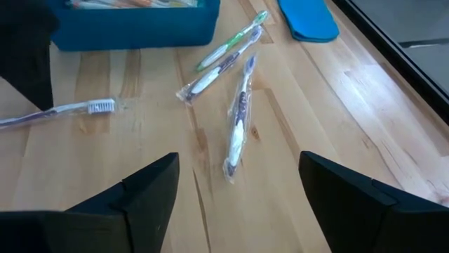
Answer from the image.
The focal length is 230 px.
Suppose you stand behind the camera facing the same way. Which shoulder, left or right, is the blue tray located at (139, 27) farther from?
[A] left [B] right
[B] right
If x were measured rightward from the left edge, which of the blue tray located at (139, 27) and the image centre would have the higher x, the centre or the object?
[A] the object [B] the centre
[B] the centre
